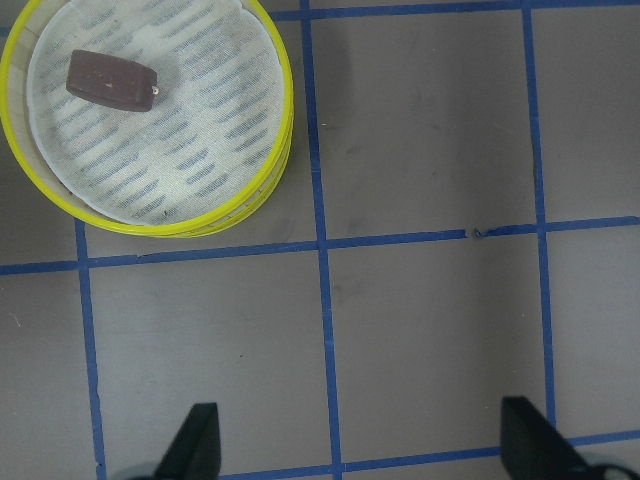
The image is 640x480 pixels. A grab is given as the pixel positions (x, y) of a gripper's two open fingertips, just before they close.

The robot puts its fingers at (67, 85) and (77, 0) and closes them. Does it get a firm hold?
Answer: No

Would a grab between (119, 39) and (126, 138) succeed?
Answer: Yes

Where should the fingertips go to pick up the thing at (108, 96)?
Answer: [[112, 123], [126, 52]]

